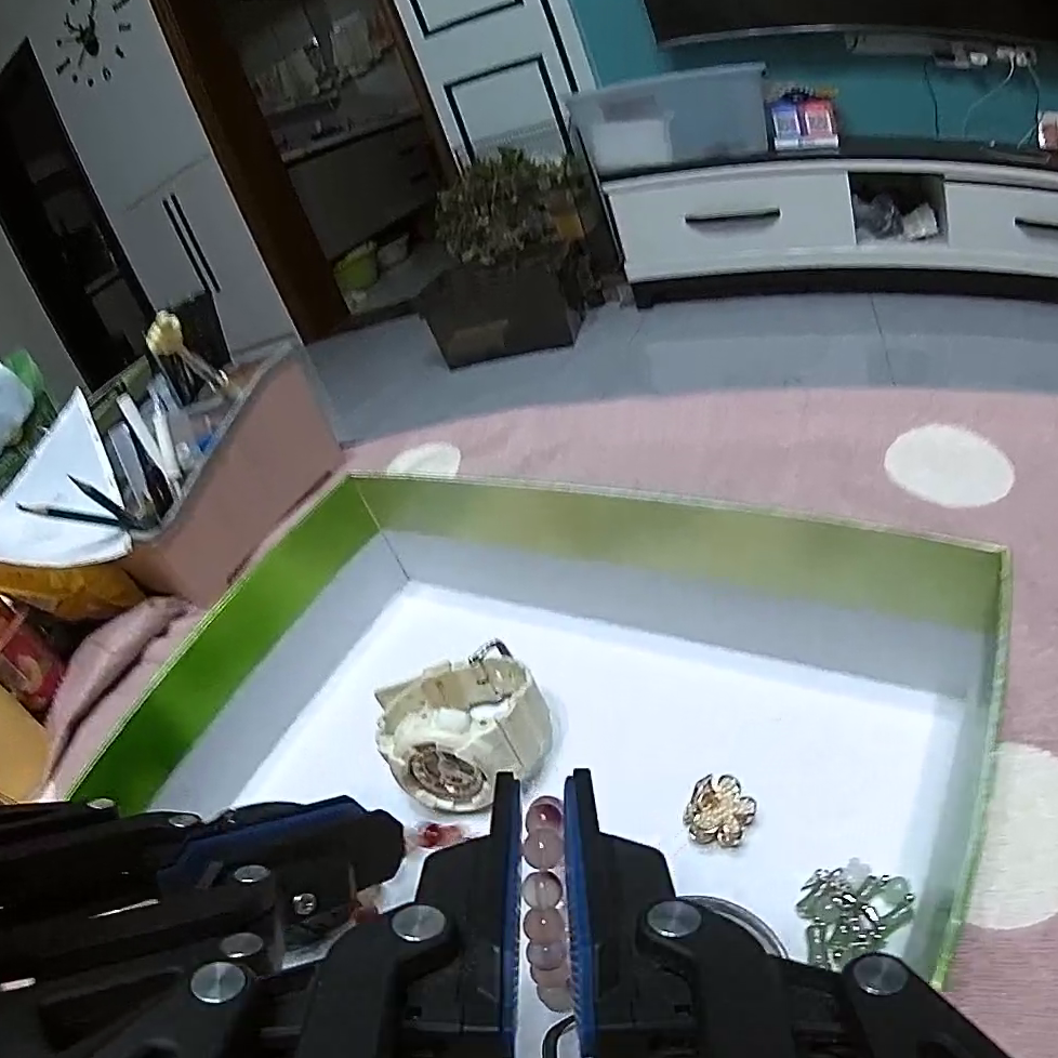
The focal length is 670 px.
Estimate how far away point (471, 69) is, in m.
1.426
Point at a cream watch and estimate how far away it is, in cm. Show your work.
Position in the image: (468, 722)
Edges: (390, 766), (544, 700)
Size in the image = √((544 − 390)² + (766 − 700)²) = 168 px
Actual size ≈ 5.9 cm
Depth = focal length × actual size / size in the image = 670 × 5.9 / 168 = 23.5 cm
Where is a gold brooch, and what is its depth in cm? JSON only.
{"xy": [715, 815], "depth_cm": 20.0}
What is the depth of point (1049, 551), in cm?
23.7
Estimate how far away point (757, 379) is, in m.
1.258
